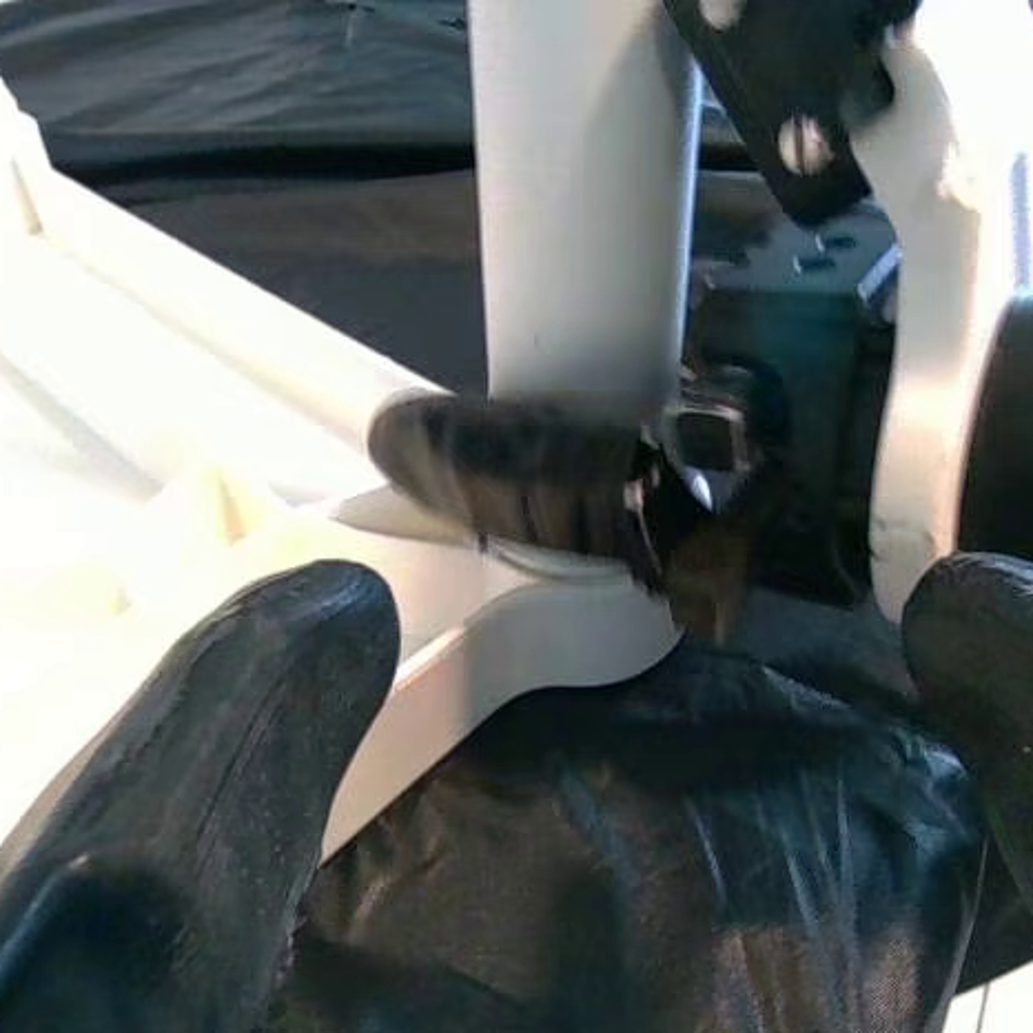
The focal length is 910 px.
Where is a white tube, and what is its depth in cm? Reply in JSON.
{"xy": [586, 83], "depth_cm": 12.8}
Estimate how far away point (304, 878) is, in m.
0.080
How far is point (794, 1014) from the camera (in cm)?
15.1
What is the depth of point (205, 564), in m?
0.177
